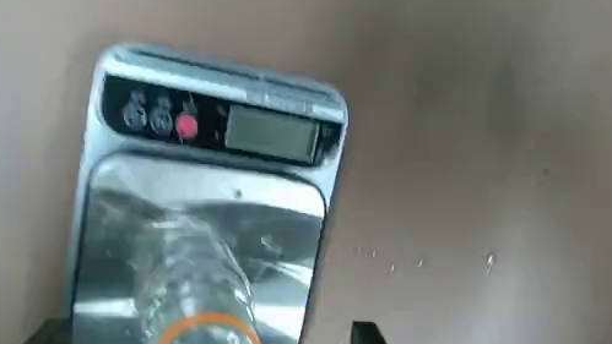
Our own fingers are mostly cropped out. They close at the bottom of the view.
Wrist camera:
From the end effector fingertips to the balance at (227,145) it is 0.135 metres.
